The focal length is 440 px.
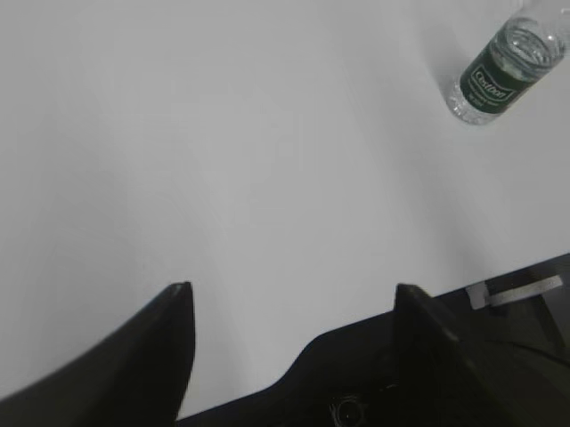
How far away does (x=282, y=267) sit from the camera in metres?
0.350

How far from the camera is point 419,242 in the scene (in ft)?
1.267

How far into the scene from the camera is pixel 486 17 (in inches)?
21.02

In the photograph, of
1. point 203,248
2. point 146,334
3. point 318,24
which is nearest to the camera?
point 146,334

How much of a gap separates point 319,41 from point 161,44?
0.160 meters

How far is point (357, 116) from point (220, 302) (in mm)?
221

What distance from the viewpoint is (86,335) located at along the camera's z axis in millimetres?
306

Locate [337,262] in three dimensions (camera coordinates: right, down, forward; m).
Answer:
(0.044, 0.053, 0.360)

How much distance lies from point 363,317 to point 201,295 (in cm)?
12.9

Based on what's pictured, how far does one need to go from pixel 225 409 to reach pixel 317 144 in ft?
0.759

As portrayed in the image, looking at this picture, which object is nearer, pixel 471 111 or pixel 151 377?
pixel 151 377

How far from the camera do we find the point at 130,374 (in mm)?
81

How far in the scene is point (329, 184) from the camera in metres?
0.388

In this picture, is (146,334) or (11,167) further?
(11,167)

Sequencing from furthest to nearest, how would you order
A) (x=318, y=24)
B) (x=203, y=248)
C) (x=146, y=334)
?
1. (x=318, y=24)
2. (x=203, y=248)
3. (x=146, y=334)

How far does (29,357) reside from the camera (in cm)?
29.6

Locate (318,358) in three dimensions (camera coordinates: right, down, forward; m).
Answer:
(0.026, 0.122, 0.338)

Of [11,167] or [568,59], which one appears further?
[568,59]

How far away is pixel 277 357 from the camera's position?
12.81 inches

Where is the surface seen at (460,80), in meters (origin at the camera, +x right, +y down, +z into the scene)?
(0.177, -0.119, 0.444)

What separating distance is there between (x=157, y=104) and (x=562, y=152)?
16.18 inches

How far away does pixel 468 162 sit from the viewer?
1.432 feet

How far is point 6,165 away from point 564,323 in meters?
0.994
